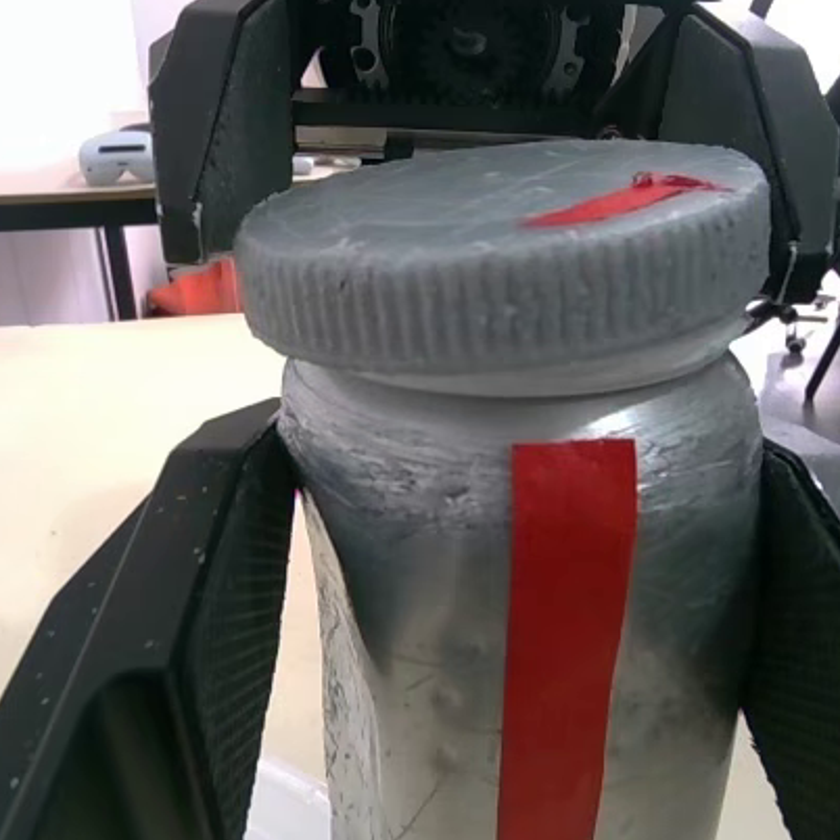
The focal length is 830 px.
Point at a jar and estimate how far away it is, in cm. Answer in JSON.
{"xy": [519, 709], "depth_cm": 7.4}
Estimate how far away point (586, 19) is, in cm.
14.6
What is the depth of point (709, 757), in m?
0.08
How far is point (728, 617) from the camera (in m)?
0.08
